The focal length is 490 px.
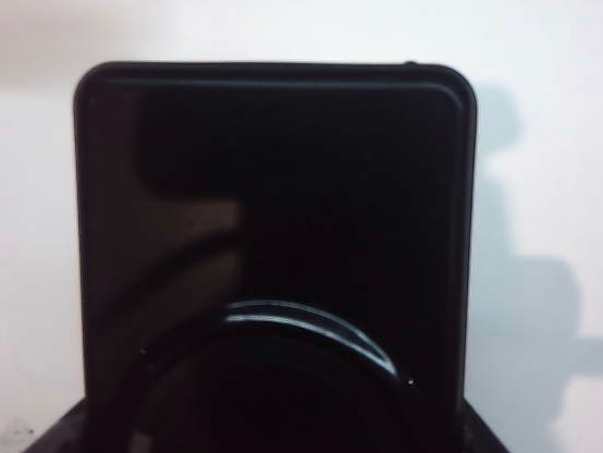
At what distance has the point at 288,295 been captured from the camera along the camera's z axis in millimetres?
82

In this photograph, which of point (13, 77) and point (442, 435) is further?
point (13, 77)

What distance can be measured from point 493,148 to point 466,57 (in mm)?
39

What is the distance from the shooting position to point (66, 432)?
0.085 m

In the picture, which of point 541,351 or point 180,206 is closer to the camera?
point 180,206

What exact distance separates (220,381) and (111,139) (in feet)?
0.145

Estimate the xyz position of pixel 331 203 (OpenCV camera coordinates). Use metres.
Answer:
(0.005, -0.004, 0.080)

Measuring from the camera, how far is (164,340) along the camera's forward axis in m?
0.085

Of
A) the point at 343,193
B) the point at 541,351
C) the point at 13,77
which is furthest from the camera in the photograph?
the point at 13,77

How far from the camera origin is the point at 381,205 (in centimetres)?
8.0

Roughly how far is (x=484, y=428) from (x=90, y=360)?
0.070 metres

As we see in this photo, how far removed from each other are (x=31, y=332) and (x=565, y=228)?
0.783 feet

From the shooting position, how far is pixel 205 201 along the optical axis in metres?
0.083

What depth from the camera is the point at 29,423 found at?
23.8 cm

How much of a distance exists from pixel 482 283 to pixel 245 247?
0.469 feet

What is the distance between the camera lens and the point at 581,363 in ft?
0.628

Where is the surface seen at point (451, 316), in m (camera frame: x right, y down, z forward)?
(0.025, 0.015, 0.082)

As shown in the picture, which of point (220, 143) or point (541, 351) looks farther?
point (541, 351)

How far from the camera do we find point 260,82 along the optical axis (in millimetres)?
81

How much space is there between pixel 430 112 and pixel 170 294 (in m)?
0.053

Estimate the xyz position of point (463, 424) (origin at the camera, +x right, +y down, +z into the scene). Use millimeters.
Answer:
(28, 34, 86)

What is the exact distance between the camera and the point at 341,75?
8.0 centimetres

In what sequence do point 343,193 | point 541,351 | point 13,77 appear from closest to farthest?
1. point 343,193
2. point 541,351
3. point 13,77
